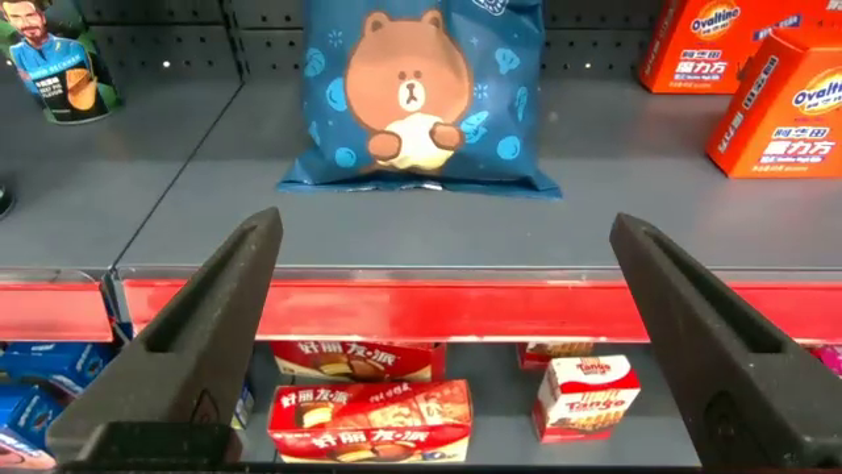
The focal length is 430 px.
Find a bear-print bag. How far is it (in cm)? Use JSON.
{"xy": [422, 66], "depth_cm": 27.7}
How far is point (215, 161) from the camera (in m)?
0.356
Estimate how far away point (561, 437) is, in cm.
57.6
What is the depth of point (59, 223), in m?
0.301
